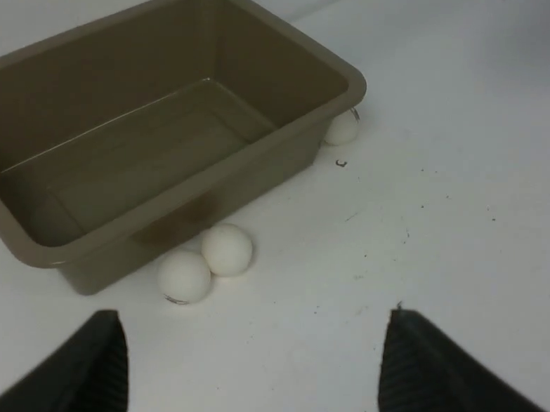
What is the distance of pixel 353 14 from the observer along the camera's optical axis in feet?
2.538

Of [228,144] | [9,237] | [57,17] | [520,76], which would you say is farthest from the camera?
[520,76]

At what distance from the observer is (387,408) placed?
11.5 centimetres

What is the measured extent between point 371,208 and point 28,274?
291 mm

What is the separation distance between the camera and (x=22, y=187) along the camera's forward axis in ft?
1.797

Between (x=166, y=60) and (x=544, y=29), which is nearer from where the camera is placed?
(x=166, y=60)

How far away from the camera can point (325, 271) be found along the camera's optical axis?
0.511 meters

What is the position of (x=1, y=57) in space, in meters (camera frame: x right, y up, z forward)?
(-0.228, 0.124, 0.518)

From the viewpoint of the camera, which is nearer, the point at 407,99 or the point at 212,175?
the point at 212,175

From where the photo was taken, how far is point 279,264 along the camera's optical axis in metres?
0.512

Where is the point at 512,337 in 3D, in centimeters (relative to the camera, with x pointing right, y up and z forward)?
(17.5, -9.7, 48.3)

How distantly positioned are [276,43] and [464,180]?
0.697 ft

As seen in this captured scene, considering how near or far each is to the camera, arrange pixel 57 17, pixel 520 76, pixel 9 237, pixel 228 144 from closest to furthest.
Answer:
pixel 9 237
pixel 57 17
pixel 228 144
pixel 520 76

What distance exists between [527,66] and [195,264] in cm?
46.7

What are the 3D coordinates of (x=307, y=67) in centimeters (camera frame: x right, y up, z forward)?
(2.8, 12.3, 55.9)

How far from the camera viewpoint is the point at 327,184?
0.577m

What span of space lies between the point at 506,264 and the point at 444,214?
0.215ft

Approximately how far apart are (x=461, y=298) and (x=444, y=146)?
176 mm

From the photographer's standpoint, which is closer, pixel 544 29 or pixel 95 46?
pixel 95 46

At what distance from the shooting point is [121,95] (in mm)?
603

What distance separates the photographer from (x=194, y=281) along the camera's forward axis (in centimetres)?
46.1

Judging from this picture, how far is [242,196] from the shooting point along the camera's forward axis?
521 mm

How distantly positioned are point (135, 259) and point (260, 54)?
0.241 metres
